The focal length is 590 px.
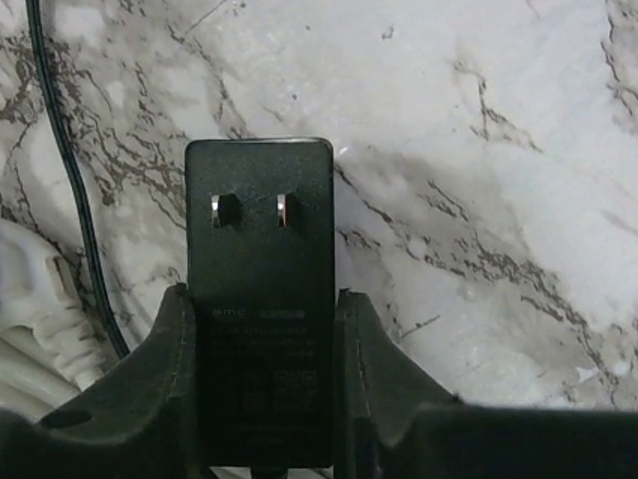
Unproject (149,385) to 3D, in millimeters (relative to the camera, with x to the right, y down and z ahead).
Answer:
(-25, 21, 87)

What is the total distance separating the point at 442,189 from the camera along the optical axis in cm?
16.8

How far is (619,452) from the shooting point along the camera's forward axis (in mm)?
32

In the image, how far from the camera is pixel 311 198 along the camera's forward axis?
12.4cm

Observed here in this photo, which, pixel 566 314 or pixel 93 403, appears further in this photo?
pixel 566 314

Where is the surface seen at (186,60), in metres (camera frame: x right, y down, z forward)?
(-0.039, -0.052, 0.171)

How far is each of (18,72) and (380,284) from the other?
126mm

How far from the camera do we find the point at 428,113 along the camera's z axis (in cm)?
16.6

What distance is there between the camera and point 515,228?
16.7cm

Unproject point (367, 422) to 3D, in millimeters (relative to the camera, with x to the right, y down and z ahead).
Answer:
(5, 21, 68)

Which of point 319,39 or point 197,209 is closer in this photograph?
point 197,209

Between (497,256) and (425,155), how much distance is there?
0.115 feet

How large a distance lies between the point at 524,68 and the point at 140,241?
0.12 m

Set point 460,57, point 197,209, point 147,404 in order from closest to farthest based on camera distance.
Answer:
point 147,404, point 197,209, point 460,57

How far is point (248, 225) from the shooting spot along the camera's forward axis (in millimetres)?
125

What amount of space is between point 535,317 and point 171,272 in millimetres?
107

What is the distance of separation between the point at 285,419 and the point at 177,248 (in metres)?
0.07

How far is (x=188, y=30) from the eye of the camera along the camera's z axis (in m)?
0.17

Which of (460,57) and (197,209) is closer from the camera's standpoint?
(197,209)

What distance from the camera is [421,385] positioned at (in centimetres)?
8.6

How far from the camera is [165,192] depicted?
0.17 meters

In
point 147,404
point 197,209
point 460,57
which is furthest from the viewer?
point 460,57
